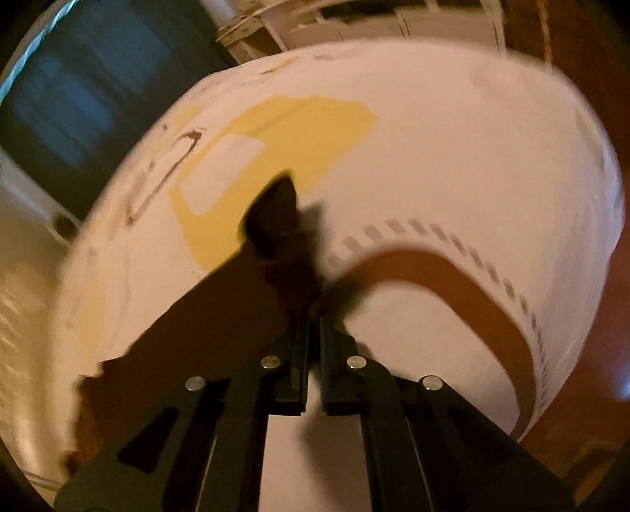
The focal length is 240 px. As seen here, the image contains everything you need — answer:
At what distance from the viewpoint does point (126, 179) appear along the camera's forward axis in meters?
0.603

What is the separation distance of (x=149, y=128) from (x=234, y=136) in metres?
2.641

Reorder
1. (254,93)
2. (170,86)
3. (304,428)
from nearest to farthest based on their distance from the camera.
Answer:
(304,428) → (254,93) → (170,86)

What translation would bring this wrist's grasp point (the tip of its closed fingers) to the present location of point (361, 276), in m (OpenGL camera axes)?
(0.021, 0.026, 0.011)

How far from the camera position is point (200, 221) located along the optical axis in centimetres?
20.5

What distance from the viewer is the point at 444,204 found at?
113mm

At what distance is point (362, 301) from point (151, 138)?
3.455 ft

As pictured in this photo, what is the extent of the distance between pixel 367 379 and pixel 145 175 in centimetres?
59.4

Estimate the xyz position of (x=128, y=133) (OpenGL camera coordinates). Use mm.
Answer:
(-1989, 1293, -1774)

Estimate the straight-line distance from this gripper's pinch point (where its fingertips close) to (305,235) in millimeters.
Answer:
50

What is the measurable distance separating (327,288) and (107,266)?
1.485ft

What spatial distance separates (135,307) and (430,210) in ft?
0.943

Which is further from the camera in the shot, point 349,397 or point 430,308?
point 430,308

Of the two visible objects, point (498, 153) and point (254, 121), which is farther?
point (254, 121)

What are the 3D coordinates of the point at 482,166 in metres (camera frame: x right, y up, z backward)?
(0.098, 0.052, -0.111)

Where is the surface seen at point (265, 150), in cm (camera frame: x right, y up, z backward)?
(-4.6, 9.7, -20.9)

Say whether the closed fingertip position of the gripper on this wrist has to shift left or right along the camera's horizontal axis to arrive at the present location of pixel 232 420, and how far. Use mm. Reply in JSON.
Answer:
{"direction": "left", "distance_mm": 23}

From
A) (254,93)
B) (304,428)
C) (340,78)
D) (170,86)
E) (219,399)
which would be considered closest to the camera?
(219,399)

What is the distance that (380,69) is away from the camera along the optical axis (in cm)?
20.1

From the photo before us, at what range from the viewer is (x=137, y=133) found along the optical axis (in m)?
1.834

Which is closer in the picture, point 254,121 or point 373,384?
point 373,384

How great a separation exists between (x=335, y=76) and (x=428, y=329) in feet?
0.912

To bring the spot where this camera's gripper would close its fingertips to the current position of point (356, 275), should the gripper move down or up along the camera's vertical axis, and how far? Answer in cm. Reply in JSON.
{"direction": "up", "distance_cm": 2.6}

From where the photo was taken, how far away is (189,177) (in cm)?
27.1

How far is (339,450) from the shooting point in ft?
0.272

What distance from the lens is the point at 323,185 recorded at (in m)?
0.156

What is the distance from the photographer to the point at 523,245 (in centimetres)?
8.6
